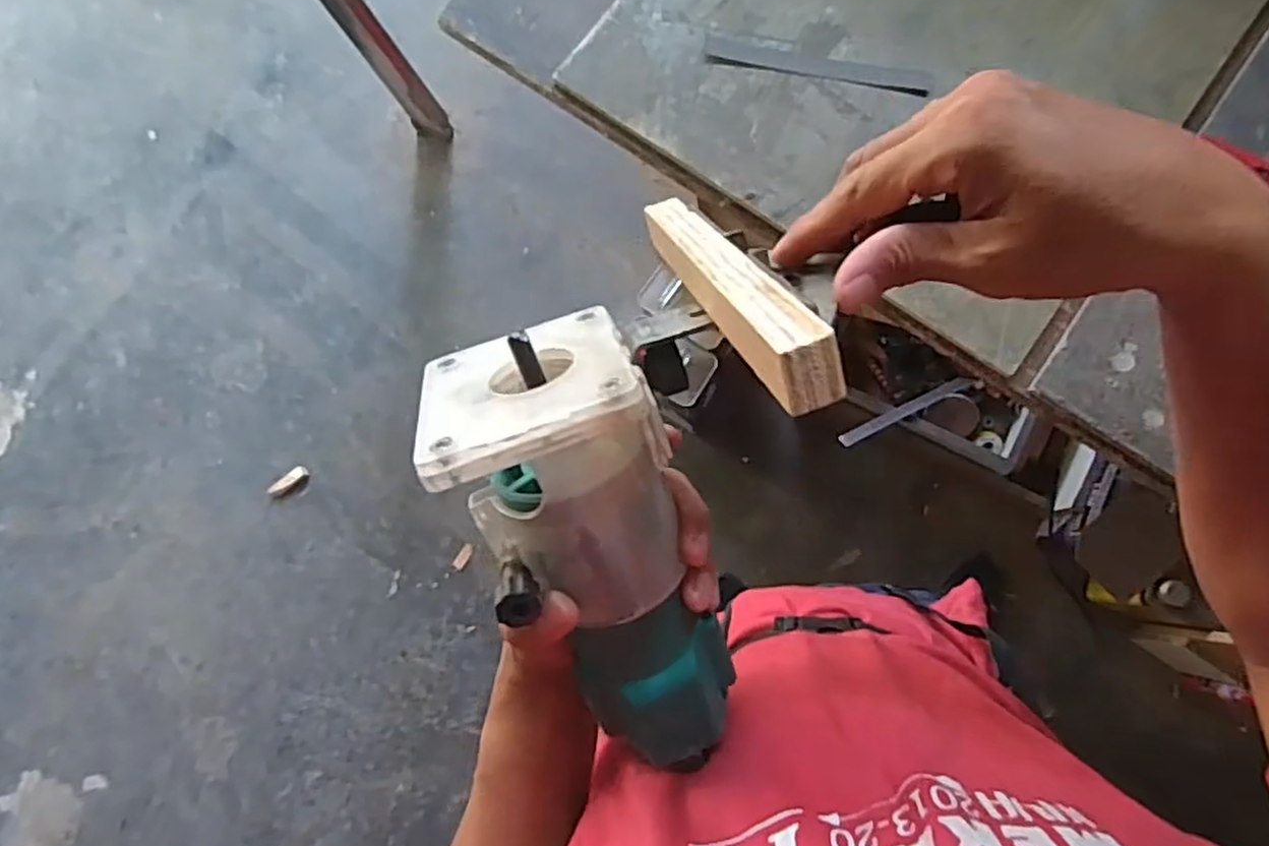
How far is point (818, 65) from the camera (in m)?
0.72
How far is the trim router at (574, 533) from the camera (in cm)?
33.0
